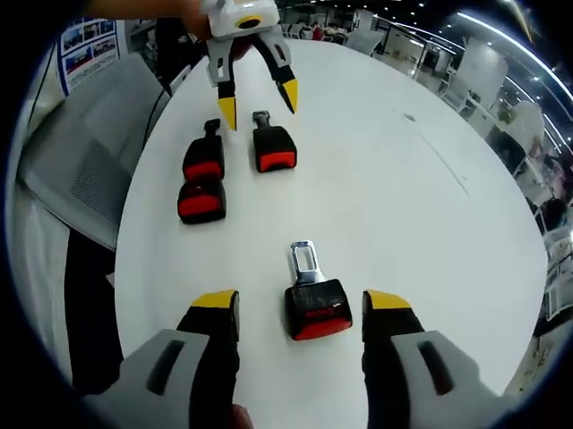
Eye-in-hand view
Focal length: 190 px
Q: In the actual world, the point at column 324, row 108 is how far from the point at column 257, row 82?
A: 9.4 inches
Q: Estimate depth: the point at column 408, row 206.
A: 9.9 inches
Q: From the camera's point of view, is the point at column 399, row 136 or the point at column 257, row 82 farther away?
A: The point at column 257, row 82
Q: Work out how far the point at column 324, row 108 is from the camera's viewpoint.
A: 15.1 inches
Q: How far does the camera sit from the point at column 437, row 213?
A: 10.0 inches
